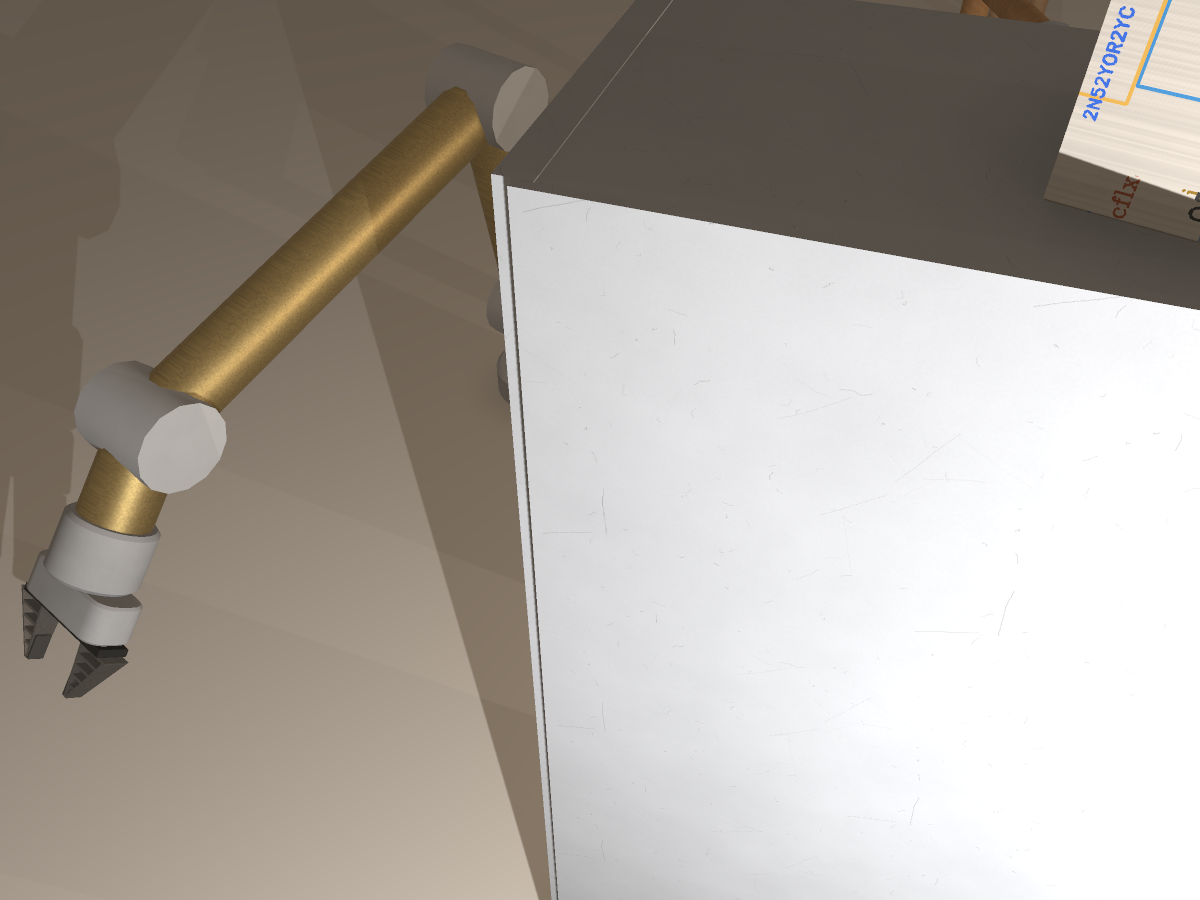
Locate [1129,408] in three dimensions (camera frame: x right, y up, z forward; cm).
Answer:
(12.9, 1.0, 24.7)

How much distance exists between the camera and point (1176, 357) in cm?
23.4

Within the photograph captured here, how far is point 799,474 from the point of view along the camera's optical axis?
29.8 cm

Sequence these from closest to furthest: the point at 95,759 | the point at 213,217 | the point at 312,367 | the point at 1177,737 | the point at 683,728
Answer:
the point at 1177,737, the point at 683,728, the point at 95,759, the point at 312,367, the point at 213,217

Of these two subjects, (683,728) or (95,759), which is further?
(95,759)

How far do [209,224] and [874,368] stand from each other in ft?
3.994

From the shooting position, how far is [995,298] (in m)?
0.239

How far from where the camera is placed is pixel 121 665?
688mm

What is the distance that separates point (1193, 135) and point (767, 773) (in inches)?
11.13

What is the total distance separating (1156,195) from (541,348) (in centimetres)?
16.3

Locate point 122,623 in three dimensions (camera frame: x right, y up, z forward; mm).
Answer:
(-322, -117, 686)

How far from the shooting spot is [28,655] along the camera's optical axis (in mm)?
722

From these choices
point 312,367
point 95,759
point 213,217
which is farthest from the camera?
point 213,217

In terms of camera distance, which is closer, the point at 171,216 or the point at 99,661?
the point at 99,661

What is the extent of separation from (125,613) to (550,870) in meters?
0.339

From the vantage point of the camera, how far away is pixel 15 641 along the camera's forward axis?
0.845 metres

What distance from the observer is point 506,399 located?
3.447 ft

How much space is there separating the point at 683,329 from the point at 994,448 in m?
0.088

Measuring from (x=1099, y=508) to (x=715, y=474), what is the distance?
105 mm

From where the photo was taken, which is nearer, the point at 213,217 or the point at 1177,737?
the point at 1177,737

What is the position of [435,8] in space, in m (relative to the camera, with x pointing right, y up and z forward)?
(-0.294, 0.789, 1.814)

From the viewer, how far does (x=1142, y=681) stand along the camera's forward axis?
12.14 inches

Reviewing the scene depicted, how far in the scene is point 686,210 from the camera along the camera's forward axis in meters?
0.255
